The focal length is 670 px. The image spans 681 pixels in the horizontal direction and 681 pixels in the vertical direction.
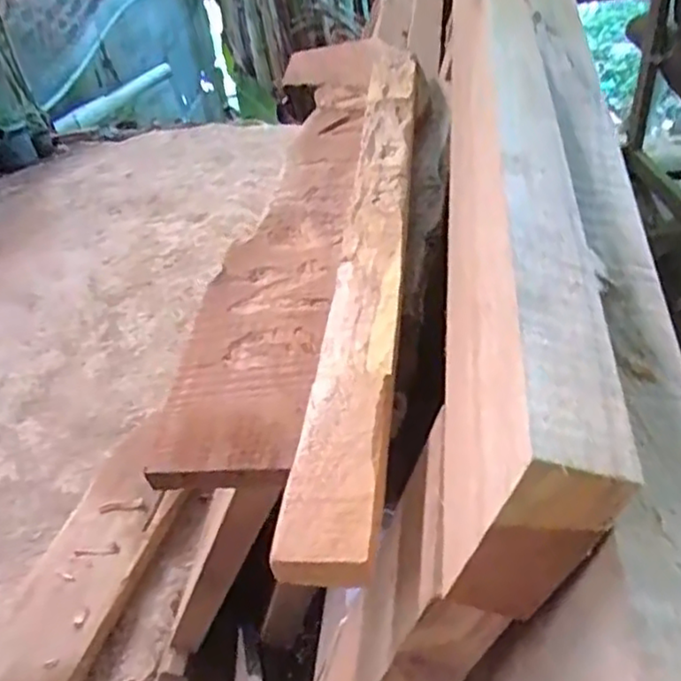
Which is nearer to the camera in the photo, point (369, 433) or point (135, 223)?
point (369, 433)

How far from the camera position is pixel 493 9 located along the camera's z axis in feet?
1.609

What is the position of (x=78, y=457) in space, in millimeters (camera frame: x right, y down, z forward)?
(-479, 214, 1230)

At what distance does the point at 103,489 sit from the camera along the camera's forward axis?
114.0 cm

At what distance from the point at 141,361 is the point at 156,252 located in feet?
1.596

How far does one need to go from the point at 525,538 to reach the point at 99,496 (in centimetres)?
104.4

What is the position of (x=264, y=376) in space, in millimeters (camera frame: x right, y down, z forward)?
(-43, 20, 385)

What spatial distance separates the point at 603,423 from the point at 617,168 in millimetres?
191

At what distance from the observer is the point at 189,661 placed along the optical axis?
0.911 meters

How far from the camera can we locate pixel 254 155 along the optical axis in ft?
6.960

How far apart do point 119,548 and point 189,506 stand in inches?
4.89

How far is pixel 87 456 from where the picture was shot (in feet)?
4.024

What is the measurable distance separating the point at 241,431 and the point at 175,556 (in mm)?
813

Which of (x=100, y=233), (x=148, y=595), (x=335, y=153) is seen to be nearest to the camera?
(x=335, y=153)

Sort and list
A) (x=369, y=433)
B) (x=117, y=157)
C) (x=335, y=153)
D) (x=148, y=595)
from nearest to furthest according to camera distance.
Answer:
(x=369, y=433) < (x=335, y=153) < (x=148, y=595) < (x=117, y=157)

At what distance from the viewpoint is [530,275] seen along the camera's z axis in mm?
253

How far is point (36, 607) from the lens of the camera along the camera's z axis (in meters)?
1.012

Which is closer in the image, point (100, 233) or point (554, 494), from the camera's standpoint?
point (554, 494)

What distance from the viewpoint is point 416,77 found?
0.623 metres

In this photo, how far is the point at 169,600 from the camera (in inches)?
40.81

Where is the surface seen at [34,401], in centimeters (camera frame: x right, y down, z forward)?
(-62.1, 12.5, 136.9)

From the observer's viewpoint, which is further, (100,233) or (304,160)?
(100,233)

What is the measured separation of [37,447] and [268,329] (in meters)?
1.012
